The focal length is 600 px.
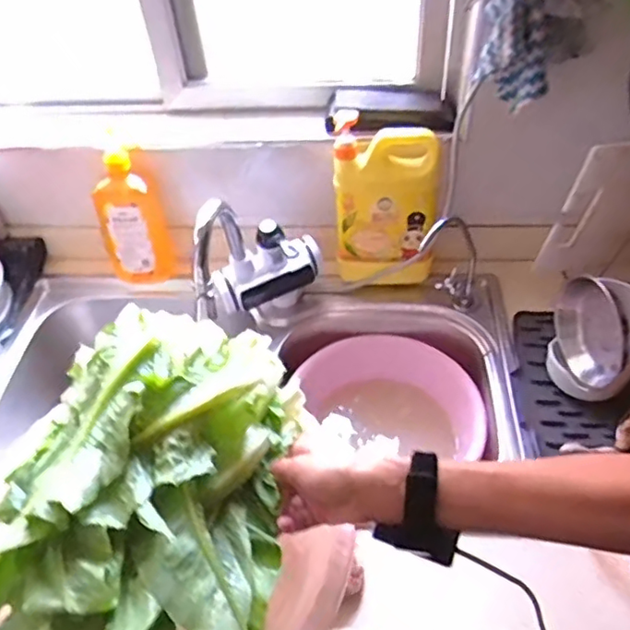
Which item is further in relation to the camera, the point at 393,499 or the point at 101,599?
the point at 393,499

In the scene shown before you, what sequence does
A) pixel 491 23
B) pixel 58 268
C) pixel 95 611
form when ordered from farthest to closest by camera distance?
1. pixel 58 268
2. pixel 491 23
3. pixel 95 611

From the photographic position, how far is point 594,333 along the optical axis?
75.3 centimetres

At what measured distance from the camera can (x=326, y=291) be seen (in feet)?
3.156

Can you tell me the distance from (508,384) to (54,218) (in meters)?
0.814

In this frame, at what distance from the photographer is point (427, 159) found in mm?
840

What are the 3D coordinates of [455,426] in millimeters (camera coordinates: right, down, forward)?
(215, 171, 912)

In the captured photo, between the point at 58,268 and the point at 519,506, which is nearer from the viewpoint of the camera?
the point at 519,506

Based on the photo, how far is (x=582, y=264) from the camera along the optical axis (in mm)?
897

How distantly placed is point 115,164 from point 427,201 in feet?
1.502

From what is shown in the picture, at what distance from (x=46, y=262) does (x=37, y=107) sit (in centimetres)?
26.0

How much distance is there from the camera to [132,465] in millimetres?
450

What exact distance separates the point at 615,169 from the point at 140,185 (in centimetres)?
66.2

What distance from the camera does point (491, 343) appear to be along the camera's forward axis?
2.870 ft

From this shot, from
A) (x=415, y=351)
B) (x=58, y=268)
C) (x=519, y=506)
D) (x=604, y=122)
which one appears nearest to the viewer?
(x=519, y=506)

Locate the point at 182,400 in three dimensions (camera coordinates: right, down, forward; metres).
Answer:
(-0.107, 0.069, 0.478)

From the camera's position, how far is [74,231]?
1062 mm

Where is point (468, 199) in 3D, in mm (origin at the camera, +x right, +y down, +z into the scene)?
(240, -181, 932)

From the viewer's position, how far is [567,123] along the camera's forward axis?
840 millimetres

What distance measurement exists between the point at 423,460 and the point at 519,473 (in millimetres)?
72

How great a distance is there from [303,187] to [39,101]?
1.484 ft

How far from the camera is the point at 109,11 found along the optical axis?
85.1cm

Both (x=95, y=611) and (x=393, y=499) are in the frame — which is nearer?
(x=95, y=611)
